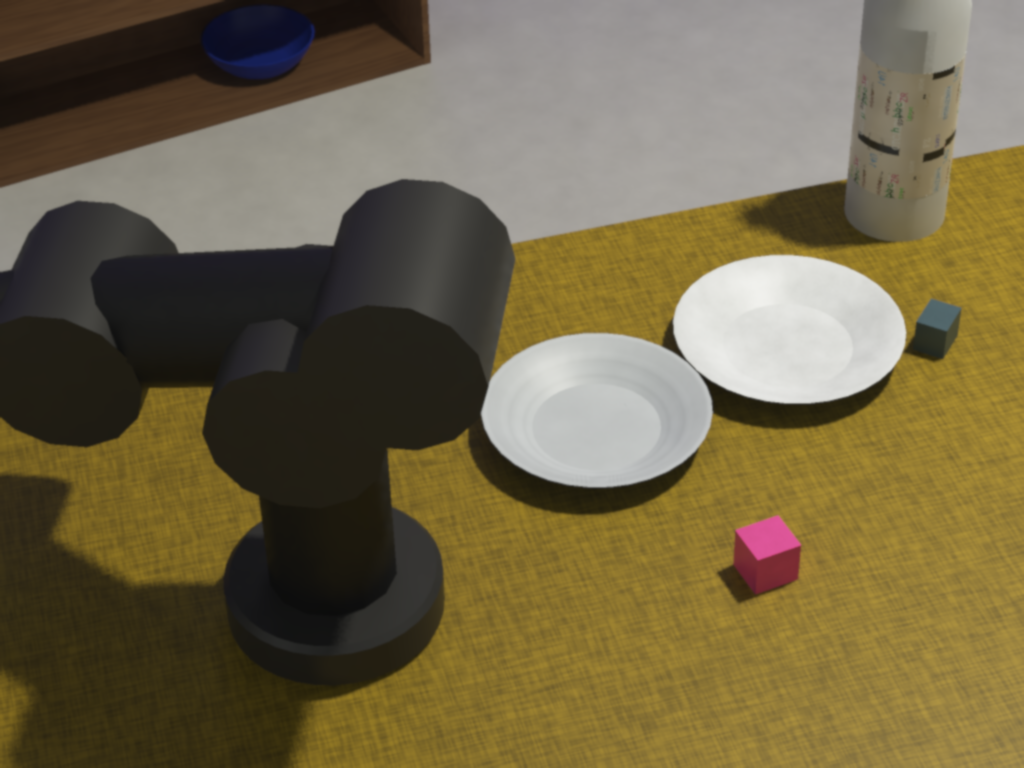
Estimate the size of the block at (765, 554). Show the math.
Real span ≈ 4.5 cm
Opposite edges: (735, 565), (799, 543)
Apparent span = √((799 − 735)² + (565 − 543)²) = 68 px
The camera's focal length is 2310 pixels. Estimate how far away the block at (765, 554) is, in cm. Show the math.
Distance = focal length × real span ÷ apparent span = 2310 × 4.5 ÷ 68 = 152.9 cm
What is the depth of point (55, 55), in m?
2.966
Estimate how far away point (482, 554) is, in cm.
149.6
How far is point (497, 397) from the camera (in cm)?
158.4
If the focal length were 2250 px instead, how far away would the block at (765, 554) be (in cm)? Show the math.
Distance = focal length × real span ÷ apparent span = 2250 × 4.5 ÷ 68 = 148.9 cm
